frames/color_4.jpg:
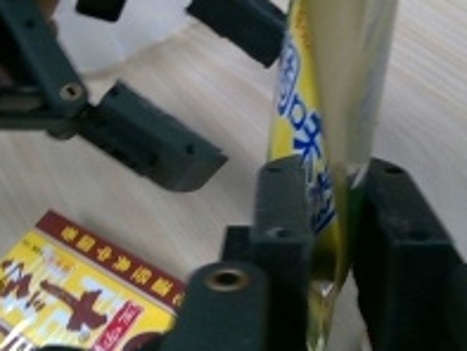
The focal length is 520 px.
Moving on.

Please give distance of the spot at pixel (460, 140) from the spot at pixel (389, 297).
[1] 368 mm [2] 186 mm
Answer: [2]
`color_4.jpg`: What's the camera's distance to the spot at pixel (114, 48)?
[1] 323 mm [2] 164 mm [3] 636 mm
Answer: [1]
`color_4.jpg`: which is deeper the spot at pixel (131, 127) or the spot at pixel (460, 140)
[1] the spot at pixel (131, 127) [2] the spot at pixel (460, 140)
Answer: [2]
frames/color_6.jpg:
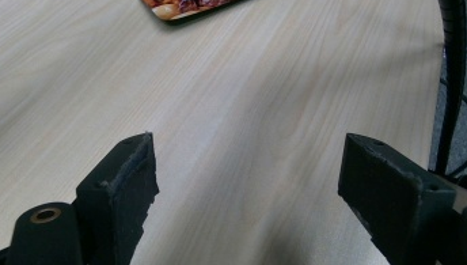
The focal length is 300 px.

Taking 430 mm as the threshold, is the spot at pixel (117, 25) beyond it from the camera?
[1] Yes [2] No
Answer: [2]
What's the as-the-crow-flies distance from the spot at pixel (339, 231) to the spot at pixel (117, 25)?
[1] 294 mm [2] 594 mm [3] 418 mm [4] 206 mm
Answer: [4]
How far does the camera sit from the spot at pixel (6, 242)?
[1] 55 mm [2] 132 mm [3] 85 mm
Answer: [2]
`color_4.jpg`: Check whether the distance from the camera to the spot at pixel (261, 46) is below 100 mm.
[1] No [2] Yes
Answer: [1]
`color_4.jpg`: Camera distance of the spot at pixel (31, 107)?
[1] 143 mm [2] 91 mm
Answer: [1]
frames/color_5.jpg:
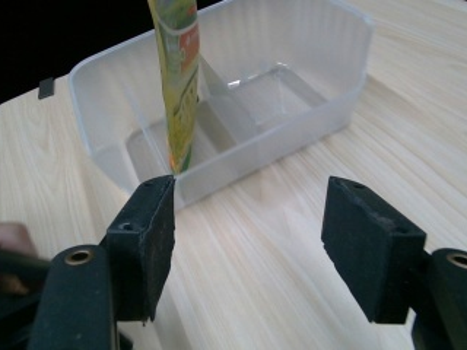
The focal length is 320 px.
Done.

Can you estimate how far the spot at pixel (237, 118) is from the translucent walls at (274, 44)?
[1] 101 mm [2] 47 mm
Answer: [1]
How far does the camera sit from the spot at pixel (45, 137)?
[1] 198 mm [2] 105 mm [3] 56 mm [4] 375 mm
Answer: [4]
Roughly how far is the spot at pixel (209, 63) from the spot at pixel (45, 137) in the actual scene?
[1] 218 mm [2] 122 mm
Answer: [1]
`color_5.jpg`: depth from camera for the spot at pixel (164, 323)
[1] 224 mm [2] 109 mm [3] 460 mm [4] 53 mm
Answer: [1]
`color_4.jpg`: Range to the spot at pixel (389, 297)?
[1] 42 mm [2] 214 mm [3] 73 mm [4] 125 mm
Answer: [3]
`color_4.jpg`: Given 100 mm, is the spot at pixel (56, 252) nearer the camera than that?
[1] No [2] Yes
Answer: [1]
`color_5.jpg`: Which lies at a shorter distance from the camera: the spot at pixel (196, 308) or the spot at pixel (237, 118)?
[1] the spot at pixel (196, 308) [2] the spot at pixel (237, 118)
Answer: [1]
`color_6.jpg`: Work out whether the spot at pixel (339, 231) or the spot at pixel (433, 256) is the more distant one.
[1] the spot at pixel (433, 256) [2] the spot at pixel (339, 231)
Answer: [2]
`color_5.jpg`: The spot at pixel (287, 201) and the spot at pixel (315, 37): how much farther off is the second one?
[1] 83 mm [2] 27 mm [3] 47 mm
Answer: [3]
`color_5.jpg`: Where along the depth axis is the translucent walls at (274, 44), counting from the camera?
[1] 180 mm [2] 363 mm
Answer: [2]
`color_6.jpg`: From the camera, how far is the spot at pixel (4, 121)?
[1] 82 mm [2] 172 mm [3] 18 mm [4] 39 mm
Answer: [2]
